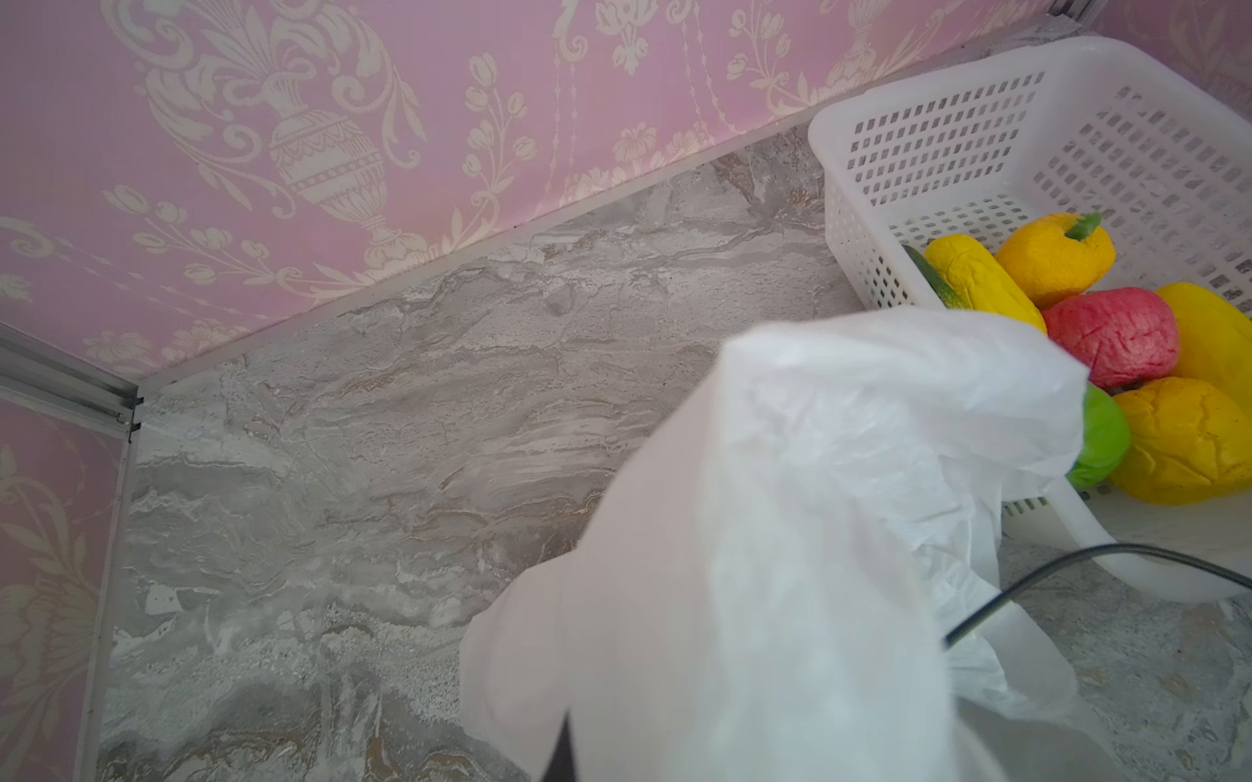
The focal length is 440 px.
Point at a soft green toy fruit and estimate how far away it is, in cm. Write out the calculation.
Location: (1106, 430)
Edges: (1093, 486), (1112, 399)
Size in pixels = √((1112 − 1093)² + (486 − 399)²) = 89 px
Real size ≈ 5.0 cm
Distance = focal length × real size / size in pixels = 440 × 5.0 / 89 = 24.7 cm
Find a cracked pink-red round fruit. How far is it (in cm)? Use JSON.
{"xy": [1115, 330], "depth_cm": 28.7}
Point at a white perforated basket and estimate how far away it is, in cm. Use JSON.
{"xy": [1067, 126], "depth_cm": 37.5}
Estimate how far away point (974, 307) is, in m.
0.326
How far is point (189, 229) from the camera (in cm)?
37.8
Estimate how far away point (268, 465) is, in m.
0.385
